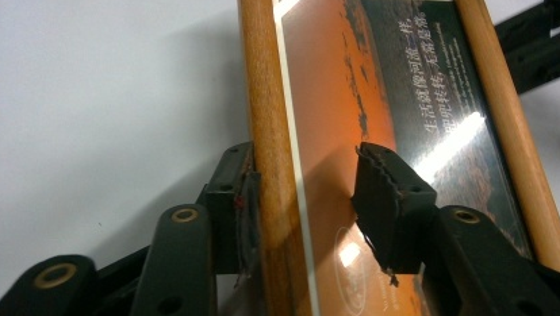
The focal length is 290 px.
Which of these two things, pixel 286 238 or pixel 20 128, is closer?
pixel 286 238

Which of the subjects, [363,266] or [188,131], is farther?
[188,131]

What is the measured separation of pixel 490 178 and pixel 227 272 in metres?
0.099

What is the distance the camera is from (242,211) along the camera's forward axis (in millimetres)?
77

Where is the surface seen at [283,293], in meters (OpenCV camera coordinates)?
(0.001, 0.037, 0.080)

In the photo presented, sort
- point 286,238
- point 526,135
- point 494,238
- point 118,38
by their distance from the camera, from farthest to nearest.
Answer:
point 118,38, point 526,135, point 286,238, point 494,238

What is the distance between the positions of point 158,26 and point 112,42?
27 millimetres

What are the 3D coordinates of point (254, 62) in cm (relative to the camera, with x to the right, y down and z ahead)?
(-0.8, -3.2, 9.9)

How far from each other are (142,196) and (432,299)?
106 millimetres

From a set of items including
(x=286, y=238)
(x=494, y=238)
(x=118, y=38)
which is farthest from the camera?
(x=118, y=38)

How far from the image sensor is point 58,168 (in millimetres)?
113

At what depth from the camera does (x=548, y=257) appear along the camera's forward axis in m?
0.097

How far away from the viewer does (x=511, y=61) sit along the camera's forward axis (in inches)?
5.35

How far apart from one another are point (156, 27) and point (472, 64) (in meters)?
0.160

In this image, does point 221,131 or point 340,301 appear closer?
point 340,301

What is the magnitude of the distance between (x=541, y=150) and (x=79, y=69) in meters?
0.310

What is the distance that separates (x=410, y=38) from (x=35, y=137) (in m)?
0.163

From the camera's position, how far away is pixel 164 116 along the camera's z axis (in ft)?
0.451

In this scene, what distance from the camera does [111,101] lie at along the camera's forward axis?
13.2 centimetres

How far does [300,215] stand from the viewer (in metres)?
0.088

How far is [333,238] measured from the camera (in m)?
0.090

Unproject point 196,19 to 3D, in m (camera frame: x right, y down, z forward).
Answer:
(-0.049, -0.081, 0.171)

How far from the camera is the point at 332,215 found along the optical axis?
92 mm
